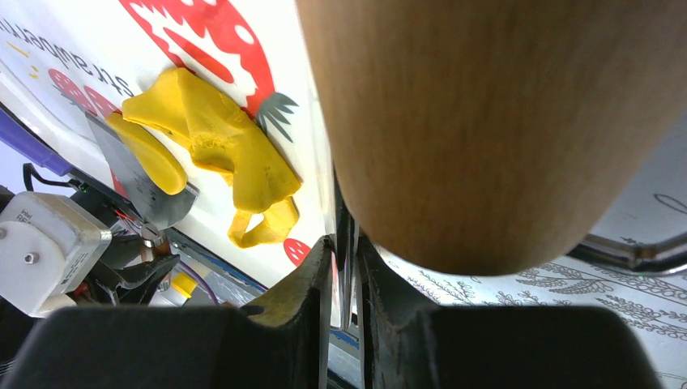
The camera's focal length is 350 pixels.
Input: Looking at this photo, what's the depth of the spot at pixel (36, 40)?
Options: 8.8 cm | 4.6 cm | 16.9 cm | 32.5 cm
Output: 16.9 cm
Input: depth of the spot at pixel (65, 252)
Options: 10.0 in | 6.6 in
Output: 6.6 in
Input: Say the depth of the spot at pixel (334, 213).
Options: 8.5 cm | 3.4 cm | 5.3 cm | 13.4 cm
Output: 13.4 cm
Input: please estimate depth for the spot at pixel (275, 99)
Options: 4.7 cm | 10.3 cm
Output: 10.3 cm
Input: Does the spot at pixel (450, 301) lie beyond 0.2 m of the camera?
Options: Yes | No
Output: No
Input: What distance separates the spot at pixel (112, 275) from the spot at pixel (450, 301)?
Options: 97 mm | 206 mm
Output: 206 mm
